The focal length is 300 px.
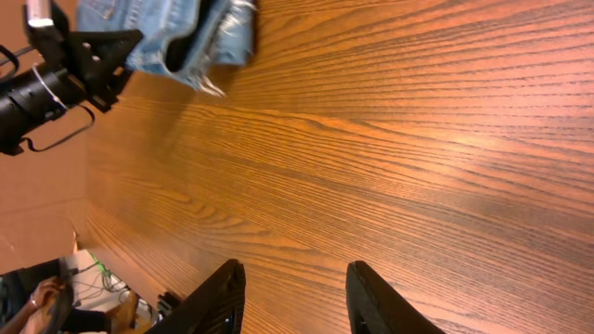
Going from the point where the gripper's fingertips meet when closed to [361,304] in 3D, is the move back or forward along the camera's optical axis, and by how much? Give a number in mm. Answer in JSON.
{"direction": "back", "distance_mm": 17}

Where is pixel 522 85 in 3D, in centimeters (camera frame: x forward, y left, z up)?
(24.5, -18.8, 6.6)

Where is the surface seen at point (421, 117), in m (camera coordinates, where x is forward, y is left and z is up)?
(0.293, -0.124, 0.047)

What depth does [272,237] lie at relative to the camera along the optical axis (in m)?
0.42

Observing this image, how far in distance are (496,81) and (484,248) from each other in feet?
0.48

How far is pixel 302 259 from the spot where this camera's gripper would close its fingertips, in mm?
306

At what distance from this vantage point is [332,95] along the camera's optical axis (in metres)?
0.35

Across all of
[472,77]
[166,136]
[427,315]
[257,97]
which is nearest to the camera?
[472,77]

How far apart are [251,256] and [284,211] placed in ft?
0.32

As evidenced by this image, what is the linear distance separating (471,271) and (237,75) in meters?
0.38

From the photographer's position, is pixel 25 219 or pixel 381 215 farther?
pixel 25 219

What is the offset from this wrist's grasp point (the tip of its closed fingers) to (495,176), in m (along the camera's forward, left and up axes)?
(0.165, -0.175, 0.025)

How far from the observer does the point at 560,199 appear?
235 mm

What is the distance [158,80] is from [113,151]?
243 mm

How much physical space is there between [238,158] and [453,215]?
293 millimetres

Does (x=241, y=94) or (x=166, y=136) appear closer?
(x=241, y=94)

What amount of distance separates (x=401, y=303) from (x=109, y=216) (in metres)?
0.82

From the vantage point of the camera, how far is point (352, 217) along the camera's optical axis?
34.3 cm

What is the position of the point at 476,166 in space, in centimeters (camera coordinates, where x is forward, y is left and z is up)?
(26.8, -16.3, -0.1)

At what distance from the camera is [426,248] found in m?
0.30

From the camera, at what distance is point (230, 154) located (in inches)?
17.97

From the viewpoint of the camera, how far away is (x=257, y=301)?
441mm

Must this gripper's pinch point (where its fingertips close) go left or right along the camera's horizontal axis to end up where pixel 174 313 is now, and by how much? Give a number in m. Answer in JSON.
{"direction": "left", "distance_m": 0.024}

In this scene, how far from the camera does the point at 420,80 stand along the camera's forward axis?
0.29 meters

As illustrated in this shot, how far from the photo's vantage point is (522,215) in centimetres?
25.0

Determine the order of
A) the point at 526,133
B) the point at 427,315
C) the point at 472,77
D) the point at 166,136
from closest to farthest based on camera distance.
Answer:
the point at 526,133 → the point at 472,77 → the point at 427,315 → the point at 166,136

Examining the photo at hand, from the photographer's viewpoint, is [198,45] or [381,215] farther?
[198,45]
